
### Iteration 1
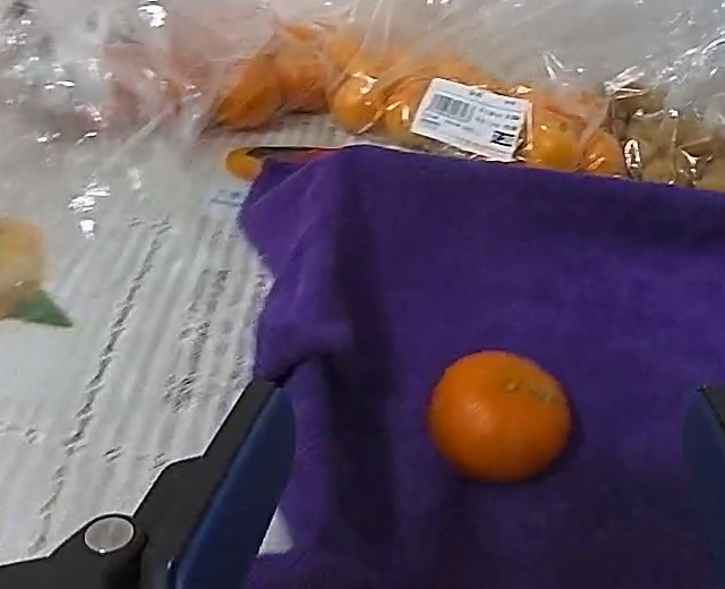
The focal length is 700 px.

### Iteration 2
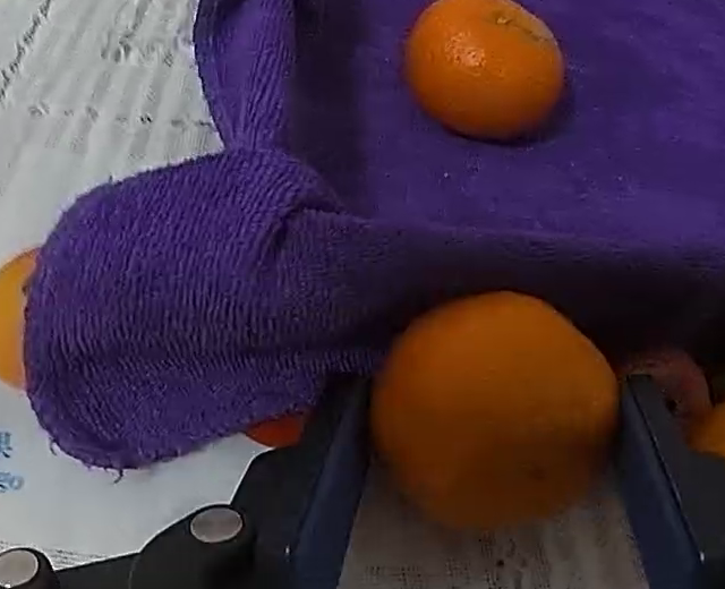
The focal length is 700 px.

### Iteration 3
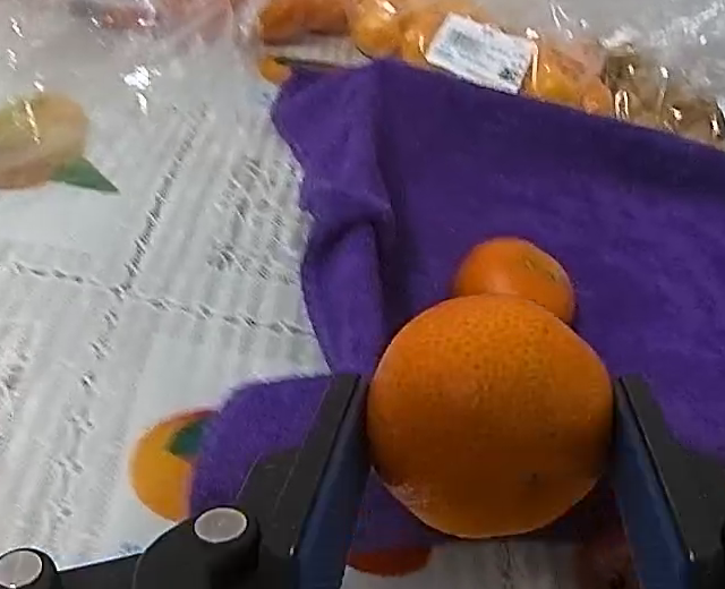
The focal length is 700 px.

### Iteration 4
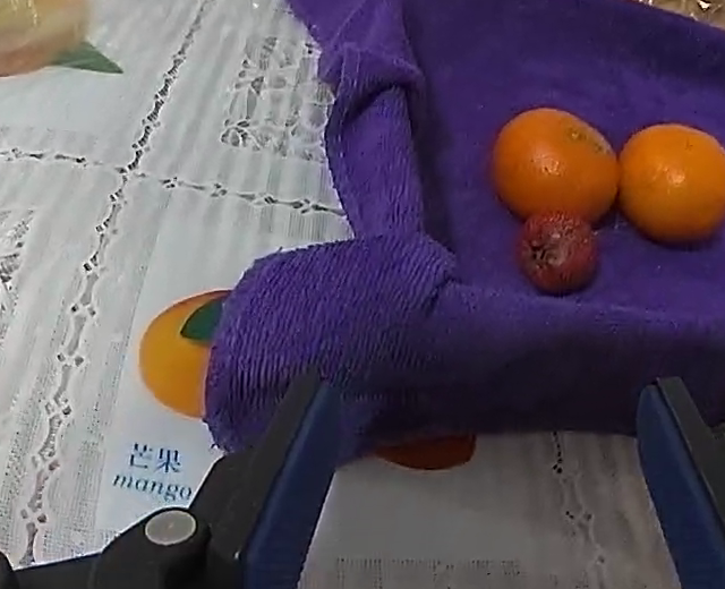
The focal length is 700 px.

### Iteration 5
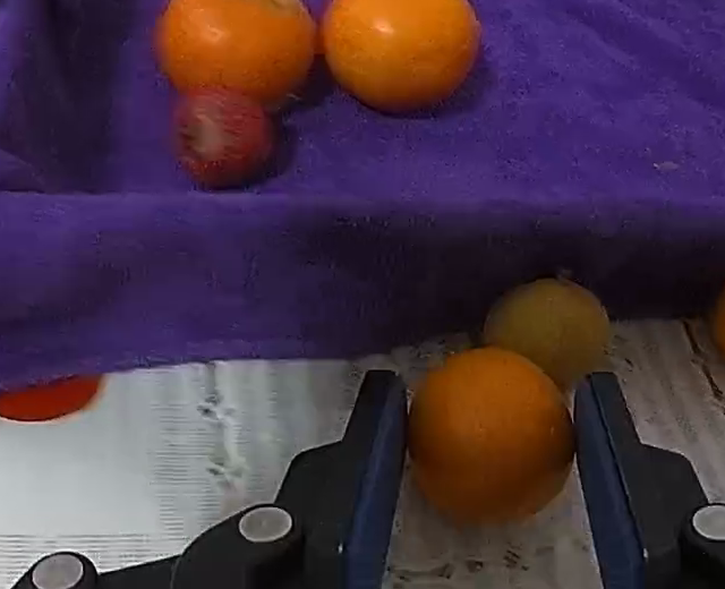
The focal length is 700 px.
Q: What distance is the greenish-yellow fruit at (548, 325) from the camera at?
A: 138 millimetres
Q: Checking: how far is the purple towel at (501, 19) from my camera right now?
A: 238 millimetres
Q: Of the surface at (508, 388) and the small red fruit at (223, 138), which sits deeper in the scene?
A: the small red fruit at (223, 138)
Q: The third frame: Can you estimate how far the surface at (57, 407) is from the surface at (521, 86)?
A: 304 millimetres
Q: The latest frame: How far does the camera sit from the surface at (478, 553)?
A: 129 millimetres
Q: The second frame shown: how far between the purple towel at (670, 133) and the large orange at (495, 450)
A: 143 millimetres
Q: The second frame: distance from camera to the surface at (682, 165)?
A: 188 millimetres
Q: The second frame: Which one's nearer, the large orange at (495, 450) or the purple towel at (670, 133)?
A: the large orange
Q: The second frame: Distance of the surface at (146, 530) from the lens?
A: 114 millimetres
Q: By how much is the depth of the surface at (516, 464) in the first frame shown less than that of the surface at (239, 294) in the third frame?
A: 44 millimetres
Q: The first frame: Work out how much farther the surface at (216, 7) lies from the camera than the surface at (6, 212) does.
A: 67 millimetres
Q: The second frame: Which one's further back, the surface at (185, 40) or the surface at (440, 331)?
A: the surface at (185, 40)
